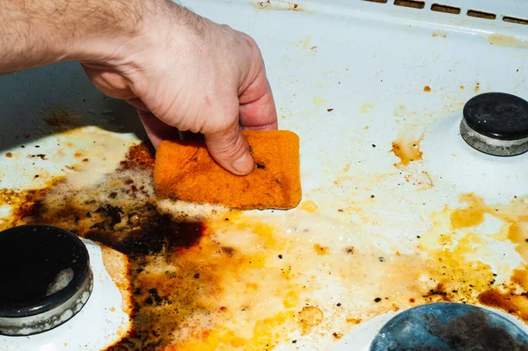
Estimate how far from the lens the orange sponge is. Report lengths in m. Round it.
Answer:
0.63
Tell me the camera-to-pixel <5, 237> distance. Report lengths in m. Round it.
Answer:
0.57
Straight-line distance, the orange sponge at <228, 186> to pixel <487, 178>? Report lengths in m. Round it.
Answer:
0.17
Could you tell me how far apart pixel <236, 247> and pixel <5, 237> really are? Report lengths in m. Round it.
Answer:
0.14
